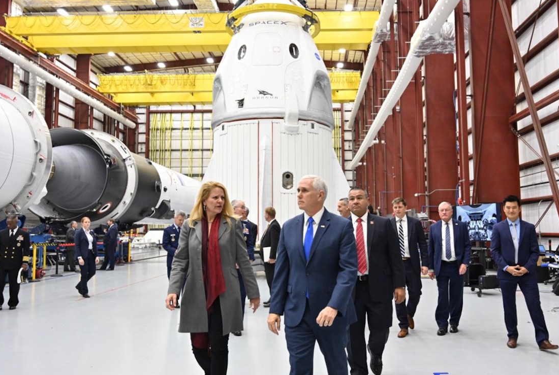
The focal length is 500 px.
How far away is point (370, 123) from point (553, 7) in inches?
493

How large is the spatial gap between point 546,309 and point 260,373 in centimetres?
488

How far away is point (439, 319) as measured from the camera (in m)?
5.61

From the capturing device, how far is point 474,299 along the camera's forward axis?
8410mm

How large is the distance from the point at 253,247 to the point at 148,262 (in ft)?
35.1

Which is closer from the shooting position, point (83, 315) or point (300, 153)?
point (83, 315)

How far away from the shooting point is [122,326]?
6009 mm

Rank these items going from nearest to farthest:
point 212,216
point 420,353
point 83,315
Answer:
point 212,216 → point 420,353 → point 83,315

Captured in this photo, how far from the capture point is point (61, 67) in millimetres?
26516

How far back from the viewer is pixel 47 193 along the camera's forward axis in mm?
11673

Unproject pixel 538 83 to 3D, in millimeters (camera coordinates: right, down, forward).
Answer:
(6652, -2679, 12802)

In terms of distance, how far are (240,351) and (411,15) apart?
616 inches

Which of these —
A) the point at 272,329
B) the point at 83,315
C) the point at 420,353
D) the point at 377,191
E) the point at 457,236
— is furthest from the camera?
the point at 377,191

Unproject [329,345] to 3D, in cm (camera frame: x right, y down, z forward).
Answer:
(28, 89, 283)

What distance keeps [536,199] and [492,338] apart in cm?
977

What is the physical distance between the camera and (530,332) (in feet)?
18.4

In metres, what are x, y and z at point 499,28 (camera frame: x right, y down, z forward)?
(4.83, -3.49, 10.89)

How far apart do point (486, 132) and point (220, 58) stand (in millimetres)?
23535

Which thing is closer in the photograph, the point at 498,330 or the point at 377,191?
the point at 498,330

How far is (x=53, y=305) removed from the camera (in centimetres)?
754

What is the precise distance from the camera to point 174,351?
189 inches

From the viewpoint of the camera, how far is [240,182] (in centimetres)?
1033

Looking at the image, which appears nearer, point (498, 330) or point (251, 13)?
point (498, 330)
